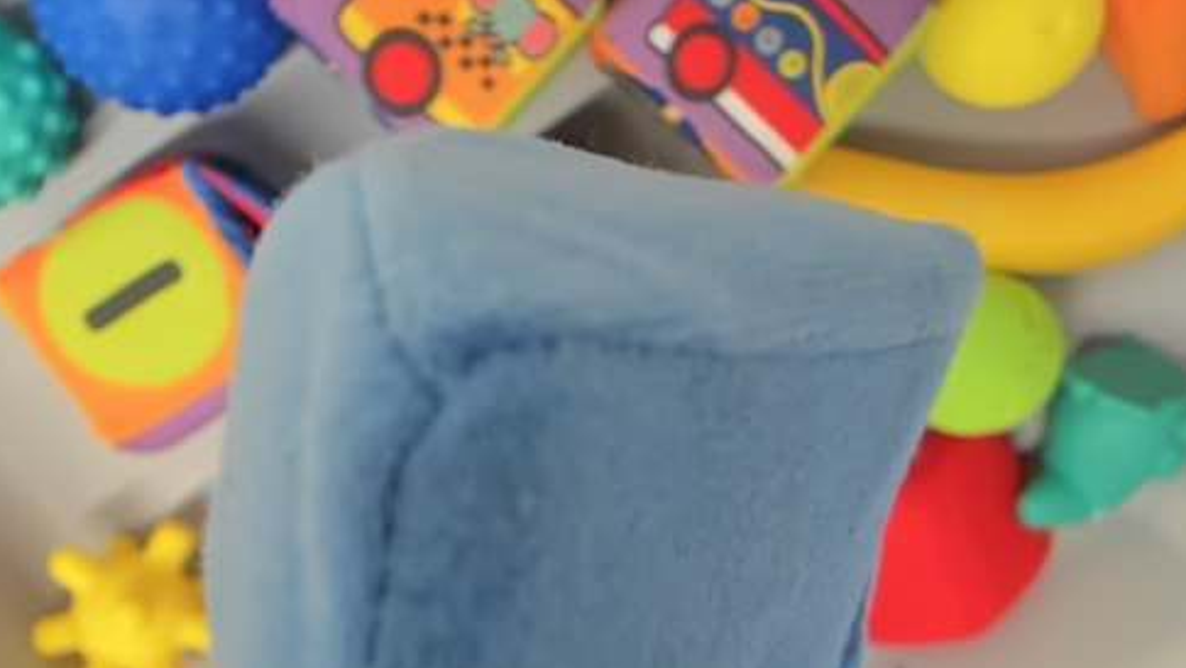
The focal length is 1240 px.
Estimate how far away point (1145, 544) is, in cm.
50.4
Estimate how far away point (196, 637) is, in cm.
49.7
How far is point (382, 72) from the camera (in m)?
0.392
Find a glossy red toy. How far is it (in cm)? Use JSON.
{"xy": [962, 556], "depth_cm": 47.4}
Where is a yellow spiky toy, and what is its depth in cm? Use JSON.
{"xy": [135, 617], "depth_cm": 47.5}
